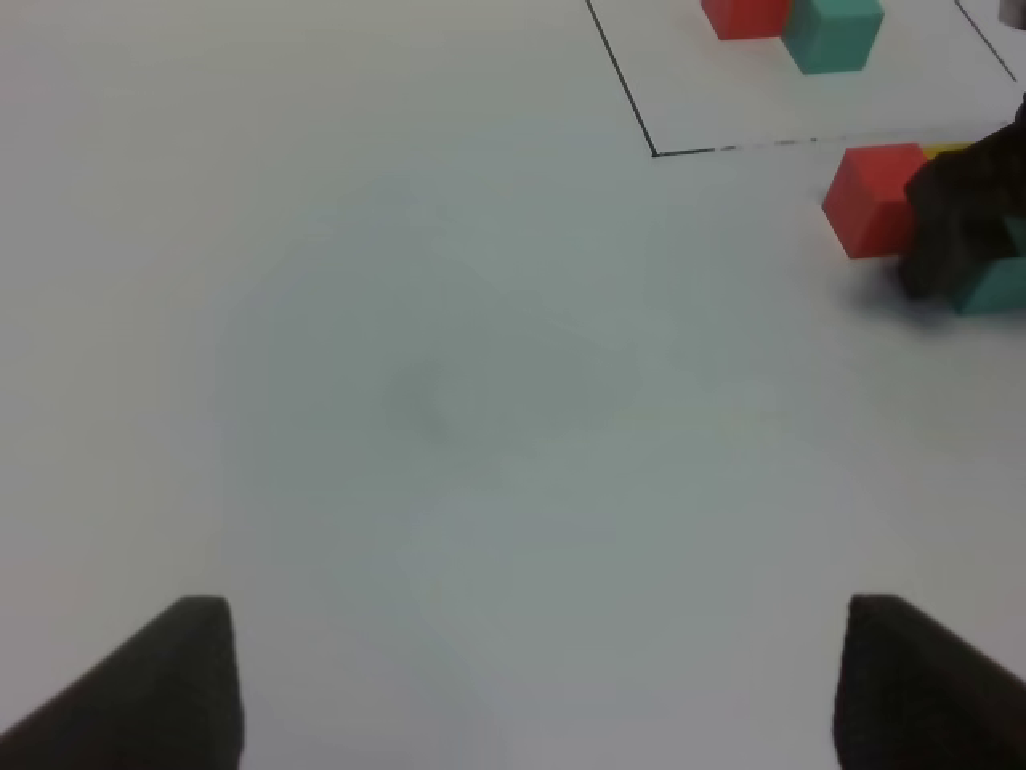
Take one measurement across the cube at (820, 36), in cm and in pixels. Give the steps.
Real span ≈ 5.5 cm
Endpoints: (783, 36), (876, 36)
Span in pixels = 876 − 783 = 93 px
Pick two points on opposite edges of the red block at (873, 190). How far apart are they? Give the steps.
Real span ≈ 5.6 cm
Endpoints: (861, 257), (881, 147)
Span in pixels = √((881 − 861)² + (257 − 147)²) = 112 px
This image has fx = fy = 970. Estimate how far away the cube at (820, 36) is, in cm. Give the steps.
Distance from the camera = focal length × real span ÷ span in pixels = 970 × 5.5 ÷ 93 = 57.4 cm
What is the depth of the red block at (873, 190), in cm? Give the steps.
Distance from the camera = focal length × real span ÷ span in pixels = 970 × 5.6 ÷ 112 = 48.5 cm
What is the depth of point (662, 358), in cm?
45.2
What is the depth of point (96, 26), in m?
0.590
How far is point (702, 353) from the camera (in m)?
0.455
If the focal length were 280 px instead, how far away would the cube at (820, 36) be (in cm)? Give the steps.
Distance from the camera = focal length × real span ÷ span in pixels = 280 × 5.5 ÷ 93 = 16.6 cm
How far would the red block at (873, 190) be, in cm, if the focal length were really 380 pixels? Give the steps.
Distance from the camera = focal length × real span ÷ span in pixels = 380 × 5.6 ÷ 112 = 19.0 cm
